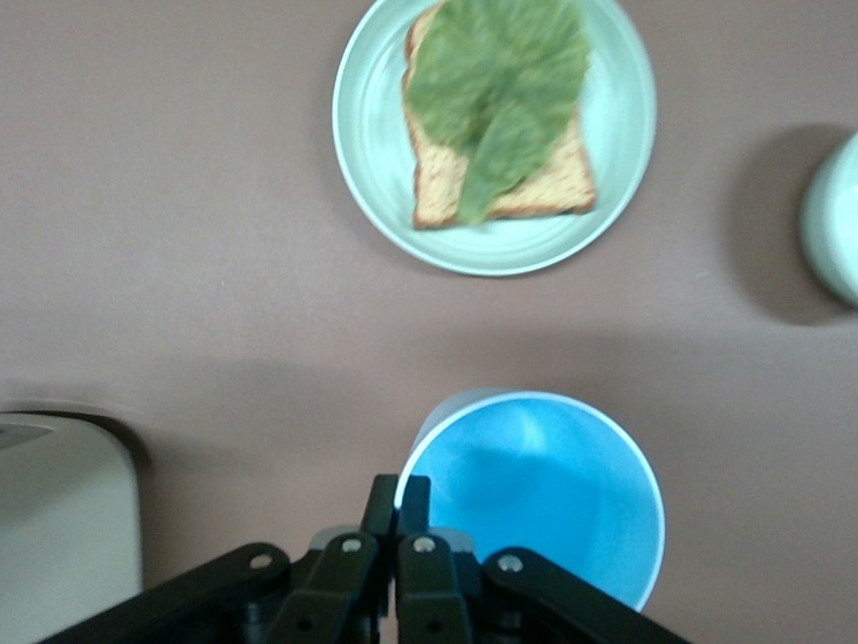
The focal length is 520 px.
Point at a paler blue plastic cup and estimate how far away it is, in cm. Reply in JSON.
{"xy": [531, 470], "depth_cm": 21.5}
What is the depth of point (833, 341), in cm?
35.0
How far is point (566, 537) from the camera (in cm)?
18.5
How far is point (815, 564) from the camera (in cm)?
35.7
